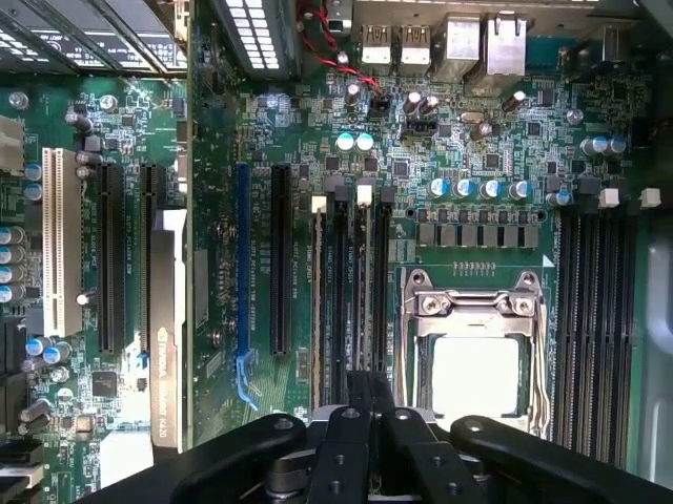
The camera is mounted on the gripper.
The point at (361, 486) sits 3.0 inches from the camera.
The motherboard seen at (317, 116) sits 7.9 inches from the camera.
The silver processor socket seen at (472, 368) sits 7.9 inches from the camera.
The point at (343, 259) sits 7.9 inches from the camera.
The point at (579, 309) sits 8.2 inches from the camera.
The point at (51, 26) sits 6.1 inches from the camera.
